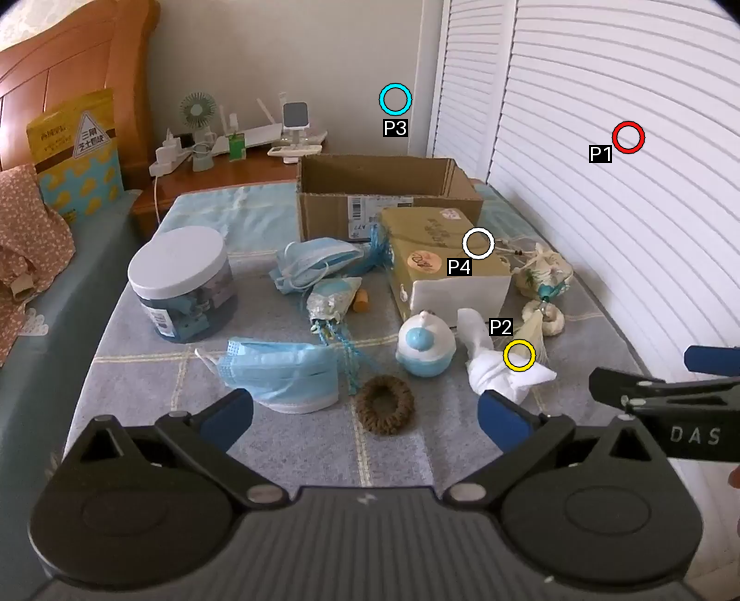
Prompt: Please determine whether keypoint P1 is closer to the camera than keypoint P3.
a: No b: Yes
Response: b

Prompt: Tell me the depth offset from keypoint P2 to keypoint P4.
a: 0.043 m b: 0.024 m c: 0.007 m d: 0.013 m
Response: a

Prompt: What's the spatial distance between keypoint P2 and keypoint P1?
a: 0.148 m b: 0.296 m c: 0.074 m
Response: b

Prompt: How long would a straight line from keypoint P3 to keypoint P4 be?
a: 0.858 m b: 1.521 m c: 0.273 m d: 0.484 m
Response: a

